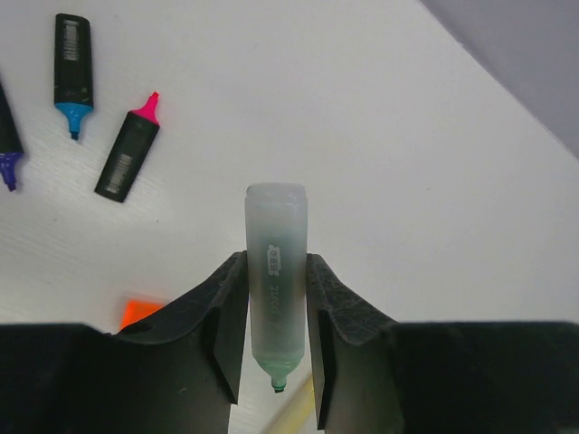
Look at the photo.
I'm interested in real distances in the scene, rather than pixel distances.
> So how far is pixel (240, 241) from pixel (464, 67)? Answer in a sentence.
Between pixel (240, 241) and pixel (464, 67), the distance is 36.6 cm.
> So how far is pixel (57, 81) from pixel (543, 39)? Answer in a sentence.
Between pixel (57, 81) and pixel (543, 39), the distance is 49.5 cm.
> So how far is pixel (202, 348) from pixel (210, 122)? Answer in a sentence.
Between pixel (202, 348) and pixel (210, 122), the distance is 28.9 cm.
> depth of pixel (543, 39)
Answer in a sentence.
The camera depth at pixel (543, 39) is 39.9 cm.
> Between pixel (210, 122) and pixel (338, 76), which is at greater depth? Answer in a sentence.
Of pixel (210, 122) and pixel (338, 76), the camera is farther from pixel (338, 76).
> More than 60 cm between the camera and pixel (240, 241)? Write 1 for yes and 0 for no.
0
